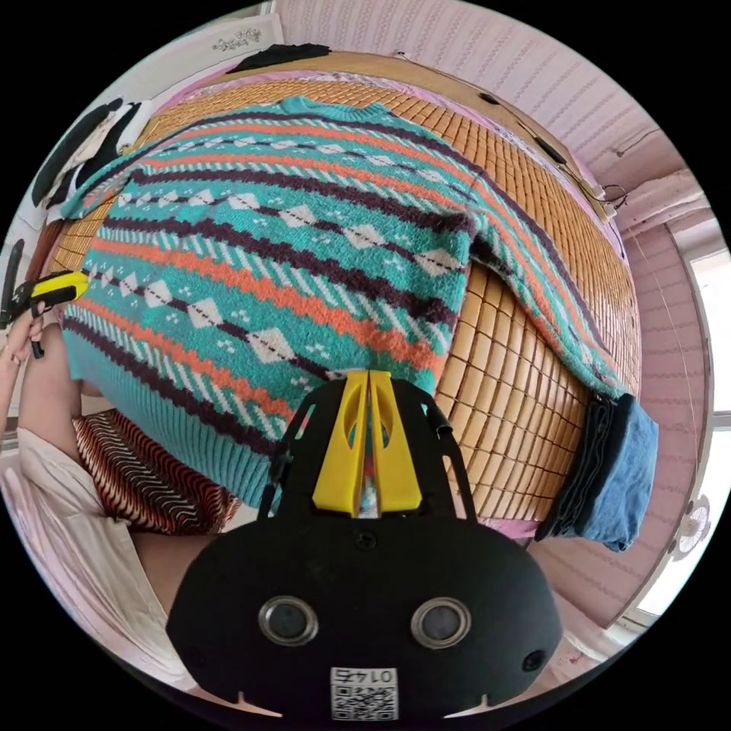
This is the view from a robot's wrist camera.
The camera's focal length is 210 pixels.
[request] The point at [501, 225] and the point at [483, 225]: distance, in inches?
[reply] Roughly 1.2 in.
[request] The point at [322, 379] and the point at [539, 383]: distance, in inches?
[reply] Roughly 10.6 in.
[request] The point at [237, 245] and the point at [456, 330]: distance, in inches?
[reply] Roughly 9.4 in.
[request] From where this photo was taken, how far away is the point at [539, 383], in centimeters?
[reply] Roughly 22.8 cm.
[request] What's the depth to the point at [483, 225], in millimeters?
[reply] Roughly 180 mm.
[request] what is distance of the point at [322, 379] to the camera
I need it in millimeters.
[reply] Roughly 173 mm.
